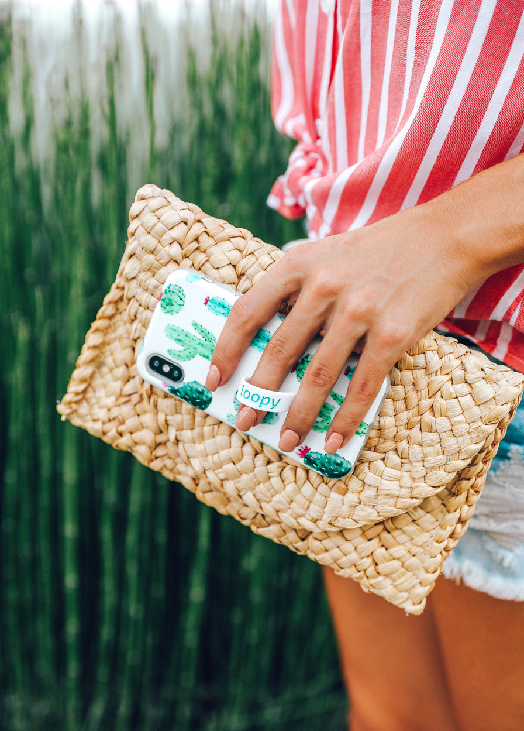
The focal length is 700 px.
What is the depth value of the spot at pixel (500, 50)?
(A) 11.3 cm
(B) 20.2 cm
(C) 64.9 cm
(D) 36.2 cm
(D) 36.2 cm
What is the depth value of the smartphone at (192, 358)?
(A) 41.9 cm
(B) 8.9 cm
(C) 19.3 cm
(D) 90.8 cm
(A) 41.9 cm
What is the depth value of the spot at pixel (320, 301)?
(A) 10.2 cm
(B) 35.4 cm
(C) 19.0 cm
(B) 35.4 cm
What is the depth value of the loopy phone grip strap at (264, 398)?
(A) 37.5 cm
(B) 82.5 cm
(A) 37.5 cm
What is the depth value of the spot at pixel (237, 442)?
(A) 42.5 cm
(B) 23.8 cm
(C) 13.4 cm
(A) 42.5 cm
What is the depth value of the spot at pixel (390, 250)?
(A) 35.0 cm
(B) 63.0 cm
(A) 35.0 cm
